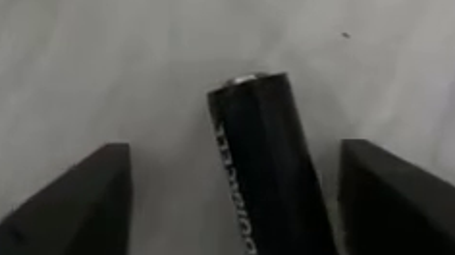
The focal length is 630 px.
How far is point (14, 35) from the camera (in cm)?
10.6
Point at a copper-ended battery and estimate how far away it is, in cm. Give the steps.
Position in the image: (259, 134)
Edges: (245, 245), (329, 222)
Size in pixels = sqrt((329 - 245)**2 + (245 - 222)**2) = 87 px
Physical size ~ 1.3 cm
Distance from the camera = focal length * physical size / size in pixels = 630 * 1.3 / 87 = 9.4 cm
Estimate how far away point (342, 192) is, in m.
0.099
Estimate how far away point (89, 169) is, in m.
0.091
